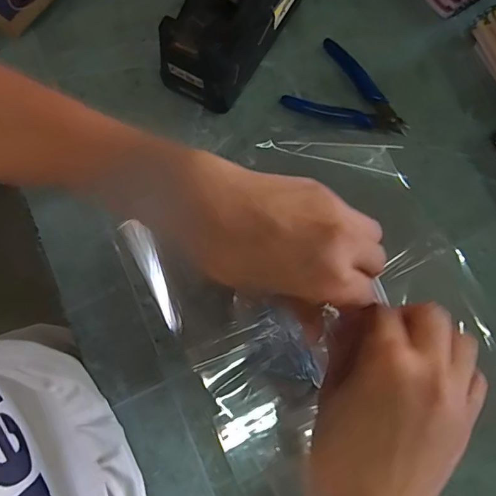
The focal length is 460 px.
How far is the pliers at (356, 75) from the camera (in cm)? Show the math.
Opposite edges: (280, 99), (406, 129)
Real size across the view ≈ 13.3 cm
Apparent size = √((406 - 280)² + (129 - 99)²) = 130 px
Depth = focal length × real size / apparent size = 460 × 13.3 / 130 = 47.1 cm
